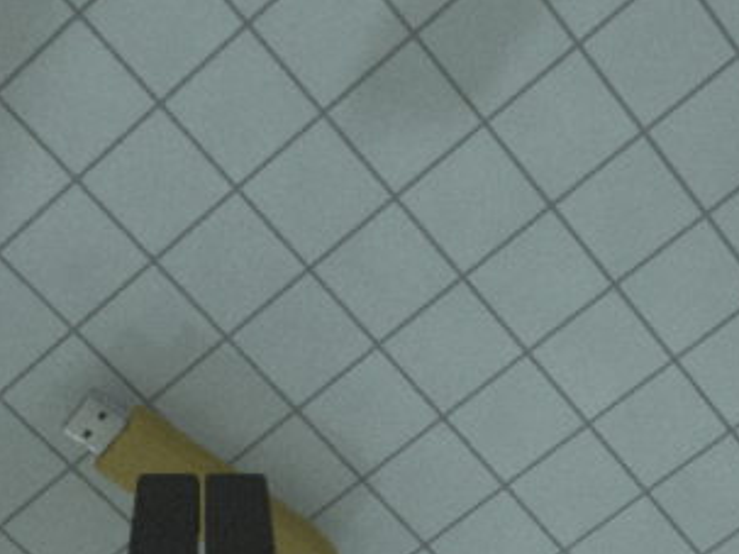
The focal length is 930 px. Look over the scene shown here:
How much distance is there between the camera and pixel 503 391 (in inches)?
5.58

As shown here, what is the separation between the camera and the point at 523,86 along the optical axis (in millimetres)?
128

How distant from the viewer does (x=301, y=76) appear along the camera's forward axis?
0.402 feet

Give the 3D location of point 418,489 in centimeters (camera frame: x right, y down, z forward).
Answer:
(0.7, 3.2, 14.5)

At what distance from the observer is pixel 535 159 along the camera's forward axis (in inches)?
5.18

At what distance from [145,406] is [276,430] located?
0.020 metres

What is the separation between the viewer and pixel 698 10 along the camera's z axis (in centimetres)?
12.9

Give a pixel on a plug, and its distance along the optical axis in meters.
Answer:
[174,450], 0.129 meters

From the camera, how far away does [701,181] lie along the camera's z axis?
0.448ft

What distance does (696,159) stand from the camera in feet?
0.445

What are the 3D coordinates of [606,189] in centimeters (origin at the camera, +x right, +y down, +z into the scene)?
(3.2, -1.2, 13.5)

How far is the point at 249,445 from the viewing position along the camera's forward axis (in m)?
0.138
